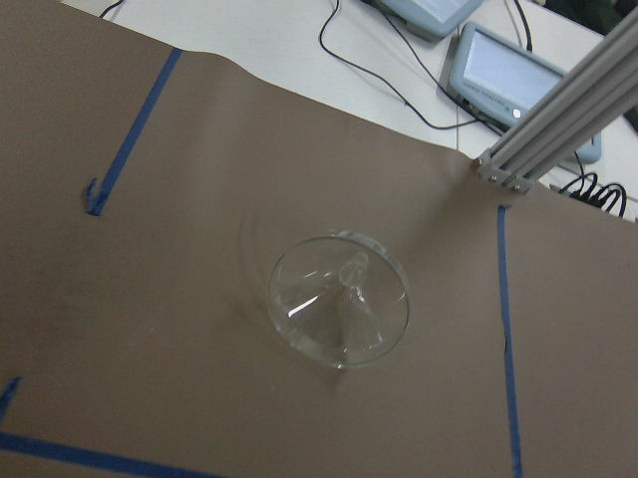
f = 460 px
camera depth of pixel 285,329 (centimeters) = 39.7
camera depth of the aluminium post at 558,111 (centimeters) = 46.8
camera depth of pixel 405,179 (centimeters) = 50.9
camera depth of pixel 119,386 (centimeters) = 34.3
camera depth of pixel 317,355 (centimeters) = 39.5
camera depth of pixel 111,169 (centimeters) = 42.0
